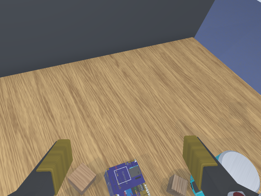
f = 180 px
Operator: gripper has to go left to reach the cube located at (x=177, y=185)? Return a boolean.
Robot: False
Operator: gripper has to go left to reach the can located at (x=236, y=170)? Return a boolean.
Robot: False
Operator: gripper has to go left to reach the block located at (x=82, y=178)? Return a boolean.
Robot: True
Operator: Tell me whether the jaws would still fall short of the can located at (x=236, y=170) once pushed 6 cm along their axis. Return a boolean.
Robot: True
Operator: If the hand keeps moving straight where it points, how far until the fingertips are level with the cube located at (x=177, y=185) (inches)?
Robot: 6.2
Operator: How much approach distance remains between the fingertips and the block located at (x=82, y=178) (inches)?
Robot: 5.5
